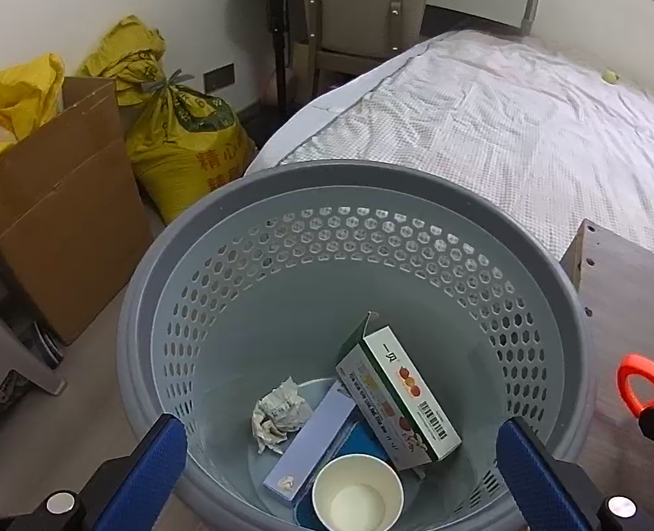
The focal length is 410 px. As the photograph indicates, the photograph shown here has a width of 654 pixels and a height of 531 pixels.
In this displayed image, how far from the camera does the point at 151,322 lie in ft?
0.67

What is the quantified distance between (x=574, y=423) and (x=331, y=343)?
255 millimetres

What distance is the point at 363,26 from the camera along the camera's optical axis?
1107mm

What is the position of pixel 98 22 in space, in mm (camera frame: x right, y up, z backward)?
(-650, 711, -885)

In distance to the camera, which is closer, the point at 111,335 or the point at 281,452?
the point at 281,452

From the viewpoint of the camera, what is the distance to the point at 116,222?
0.94 m

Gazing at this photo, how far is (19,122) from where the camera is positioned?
60.7 cm

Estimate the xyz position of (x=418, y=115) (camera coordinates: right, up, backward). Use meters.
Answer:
(0.146, 0.246, -0.625)

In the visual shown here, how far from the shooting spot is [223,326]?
0.30 meters

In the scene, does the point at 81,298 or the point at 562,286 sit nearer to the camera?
the point at 562,286

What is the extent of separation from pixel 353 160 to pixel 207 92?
137.1 cm

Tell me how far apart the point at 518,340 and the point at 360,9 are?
116.1cm

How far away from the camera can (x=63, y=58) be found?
844mm

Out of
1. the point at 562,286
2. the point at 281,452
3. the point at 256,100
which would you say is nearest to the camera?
the point at 562,286

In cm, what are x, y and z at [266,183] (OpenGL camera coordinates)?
(-4.1, 5.7, -27.8)

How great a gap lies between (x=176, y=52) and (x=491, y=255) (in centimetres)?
133.9

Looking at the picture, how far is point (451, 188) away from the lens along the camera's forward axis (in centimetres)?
28.1

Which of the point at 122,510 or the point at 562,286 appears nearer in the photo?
the point at 122,510

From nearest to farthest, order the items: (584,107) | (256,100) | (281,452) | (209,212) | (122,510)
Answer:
(122,510) < (209,212) < (281,452) < (584,107) < (256,100)

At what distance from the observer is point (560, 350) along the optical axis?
0.684 ft

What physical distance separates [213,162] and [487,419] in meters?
1.09

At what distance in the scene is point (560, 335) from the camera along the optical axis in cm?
21.2

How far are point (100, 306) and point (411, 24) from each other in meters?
1.18
